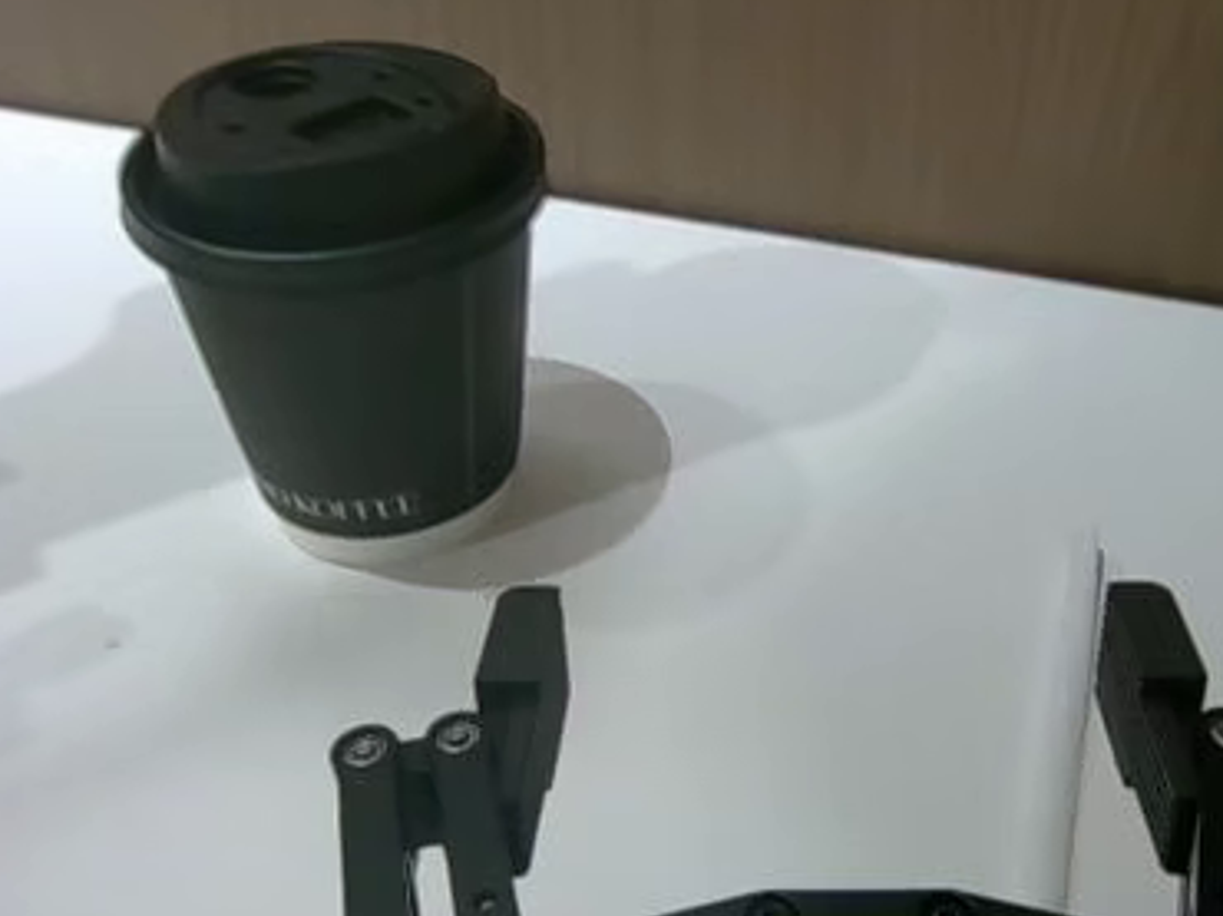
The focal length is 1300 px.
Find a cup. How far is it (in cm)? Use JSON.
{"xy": [332, 196], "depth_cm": 25.0}
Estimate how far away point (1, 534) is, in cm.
31.9
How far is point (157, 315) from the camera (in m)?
0.402
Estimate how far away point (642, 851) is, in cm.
25.0
